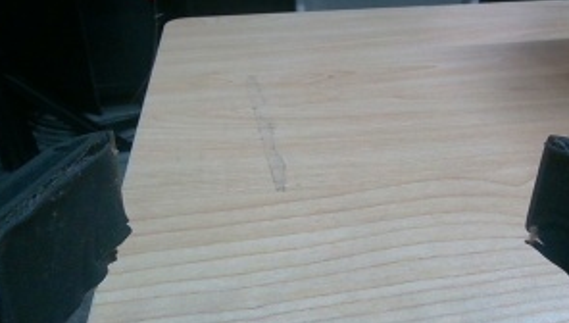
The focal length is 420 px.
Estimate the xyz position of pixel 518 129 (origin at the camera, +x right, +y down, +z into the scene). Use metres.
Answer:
(0.169, -0.023, 0.298)

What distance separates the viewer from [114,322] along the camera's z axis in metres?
0.187

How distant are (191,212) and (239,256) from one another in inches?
1.76

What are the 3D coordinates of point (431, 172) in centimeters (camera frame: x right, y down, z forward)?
(9.3, 0.6, 26.4)

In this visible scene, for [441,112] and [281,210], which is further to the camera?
[441,112]

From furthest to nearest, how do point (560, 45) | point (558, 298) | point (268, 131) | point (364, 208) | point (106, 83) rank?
point (106, 83), point (560, 45), point (268, 131), point (364, 208), point (558, 298)

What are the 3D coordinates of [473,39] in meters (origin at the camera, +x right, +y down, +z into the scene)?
(0.203, -0.131, 0.438)

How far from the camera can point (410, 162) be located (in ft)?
0.895

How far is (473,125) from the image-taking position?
30.5 cm

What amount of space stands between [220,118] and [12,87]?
839 mm

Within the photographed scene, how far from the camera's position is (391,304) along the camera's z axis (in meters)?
0.192

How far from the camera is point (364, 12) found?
0.491m

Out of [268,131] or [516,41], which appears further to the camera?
[516,41]

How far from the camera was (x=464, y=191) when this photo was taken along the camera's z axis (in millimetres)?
249

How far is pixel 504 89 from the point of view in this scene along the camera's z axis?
34.7 cm

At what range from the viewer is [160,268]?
0.210 m

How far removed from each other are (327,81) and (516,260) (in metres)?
0.213

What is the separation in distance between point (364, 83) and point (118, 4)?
1147mm

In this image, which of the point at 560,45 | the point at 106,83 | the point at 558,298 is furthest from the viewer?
the point at 106,83

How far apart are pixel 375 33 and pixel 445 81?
5.07 inches

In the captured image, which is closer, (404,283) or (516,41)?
(404,283)

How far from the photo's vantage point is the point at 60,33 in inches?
50.43

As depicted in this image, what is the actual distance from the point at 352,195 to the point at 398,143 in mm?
65
